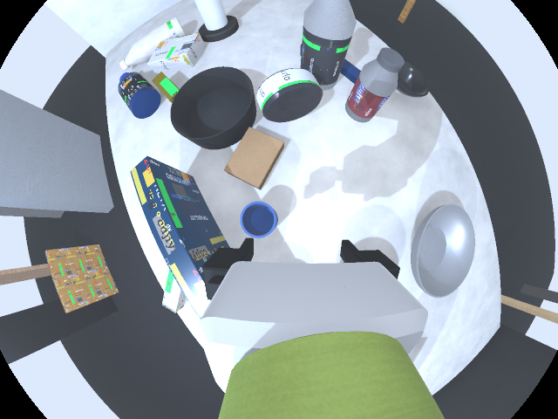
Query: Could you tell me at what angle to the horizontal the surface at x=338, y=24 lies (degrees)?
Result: ~64 degrees
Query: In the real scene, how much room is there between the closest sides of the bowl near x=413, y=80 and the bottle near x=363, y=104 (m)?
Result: ~0.058 m
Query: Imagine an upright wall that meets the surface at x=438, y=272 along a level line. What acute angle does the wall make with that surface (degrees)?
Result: ~54 degrees
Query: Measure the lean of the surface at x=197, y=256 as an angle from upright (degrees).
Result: ~0 degrees
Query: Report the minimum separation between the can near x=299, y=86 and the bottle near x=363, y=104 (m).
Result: ~0.046 m
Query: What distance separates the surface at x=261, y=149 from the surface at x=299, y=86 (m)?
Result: ~0.097 m
